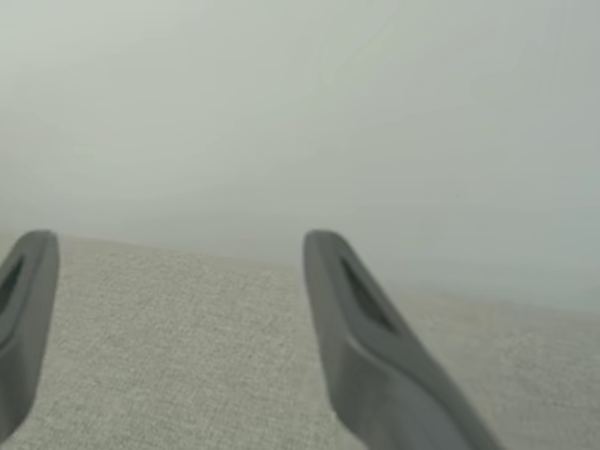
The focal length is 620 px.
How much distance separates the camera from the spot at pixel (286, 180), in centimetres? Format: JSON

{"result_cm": 54.9}

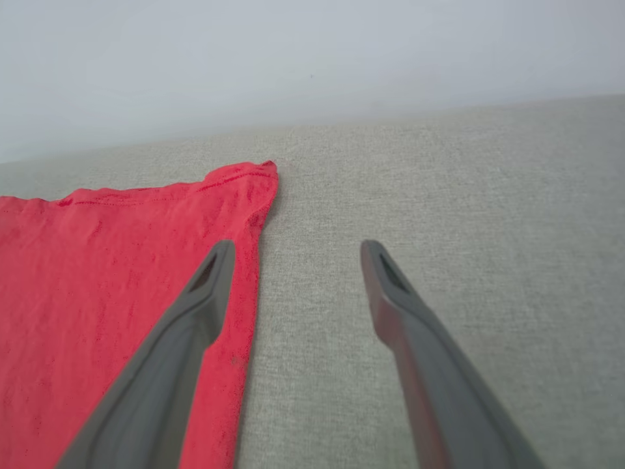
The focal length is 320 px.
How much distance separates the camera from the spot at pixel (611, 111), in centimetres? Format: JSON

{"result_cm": 27.2}

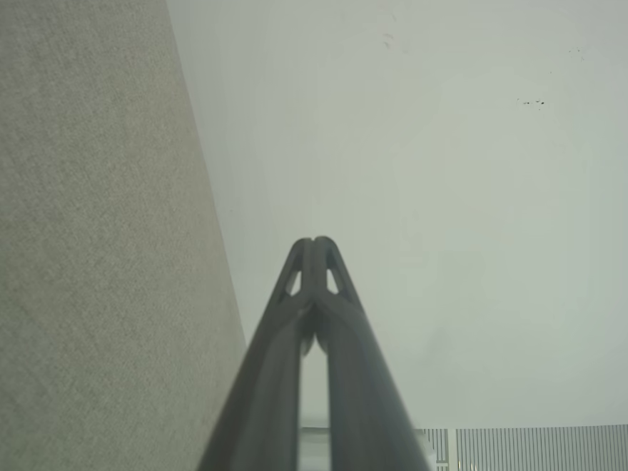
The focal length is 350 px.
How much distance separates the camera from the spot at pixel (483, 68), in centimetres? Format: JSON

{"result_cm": 52.4}

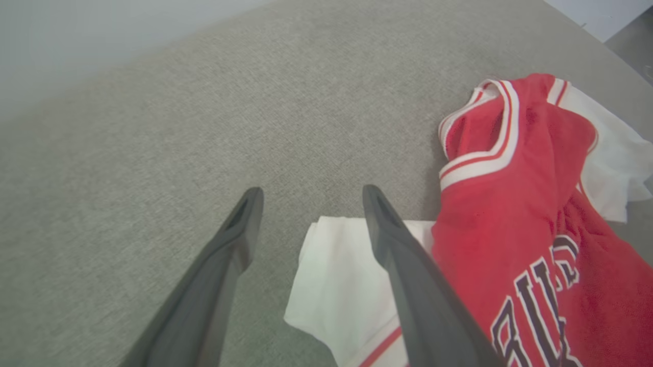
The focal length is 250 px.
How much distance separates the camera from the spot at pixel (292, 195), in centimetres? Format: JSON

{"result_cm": 17.7}

